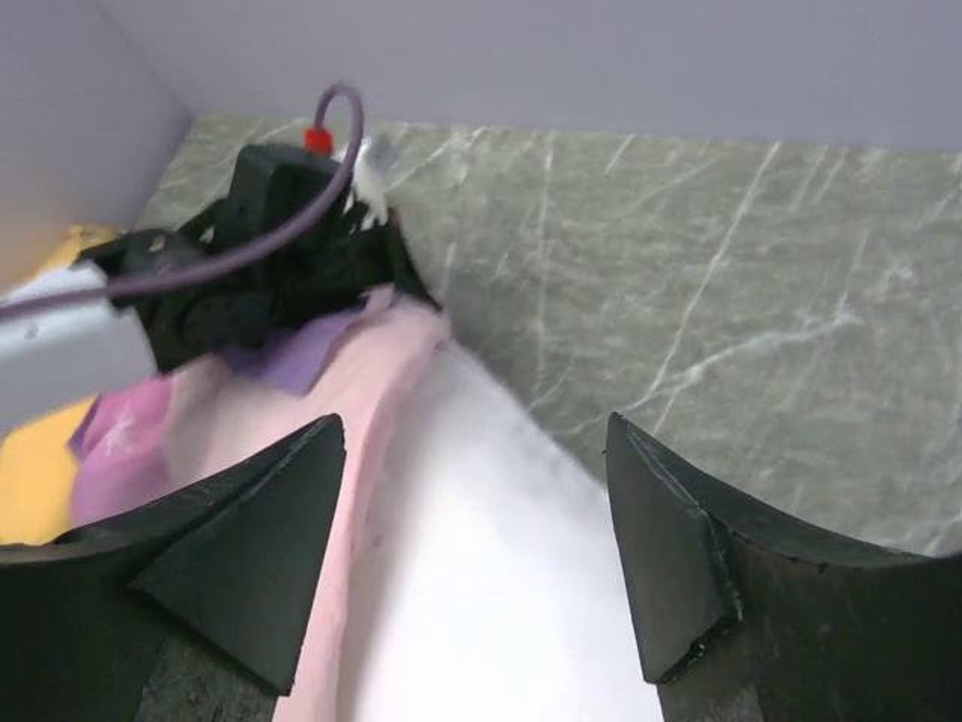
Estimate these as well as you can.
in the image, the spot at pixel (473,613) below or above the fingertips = below
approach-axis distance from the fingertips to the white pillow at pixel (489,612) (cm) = 1.6
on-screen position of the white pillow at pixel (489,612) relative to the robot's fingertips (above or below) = below
